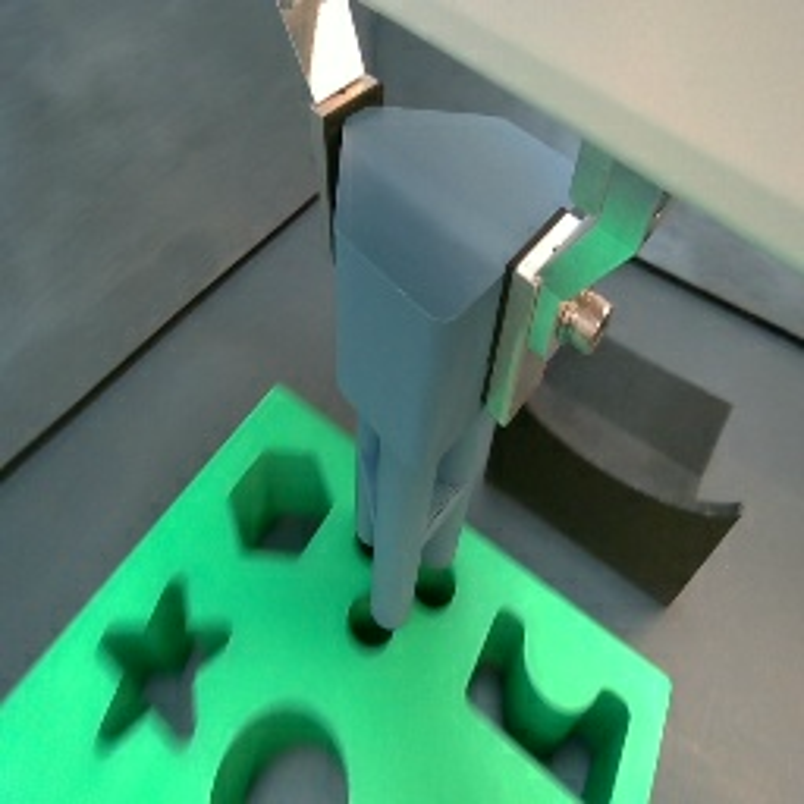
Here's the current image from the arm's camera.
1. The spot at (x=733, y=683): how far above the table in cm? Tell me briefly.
It's 0.0 cm up.
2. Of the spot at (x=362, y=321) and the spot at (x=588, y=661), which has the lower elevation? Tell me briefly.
The spot at (x=588, y=661) is lower.
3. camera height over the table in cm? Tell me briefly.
It's 26.3 cm up.
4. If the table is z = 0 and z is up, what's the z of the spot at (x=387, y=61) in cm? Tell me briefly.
Its height is 4.4 cm.
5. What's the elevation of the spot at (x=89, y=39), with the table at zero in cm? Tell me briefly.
Its height is 14.1 cm.
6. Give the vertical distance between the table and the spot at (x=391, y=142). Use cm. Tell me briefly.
It's 19.5 cm up.
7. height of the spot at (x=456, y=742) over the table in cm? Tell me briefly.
Its height is 4.9 cm.
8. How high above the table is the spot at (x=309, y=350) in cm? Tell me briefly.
It's 0.0 cm up.
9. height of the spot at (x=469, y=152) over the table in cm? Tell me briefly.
Its height is 19.4 cm.
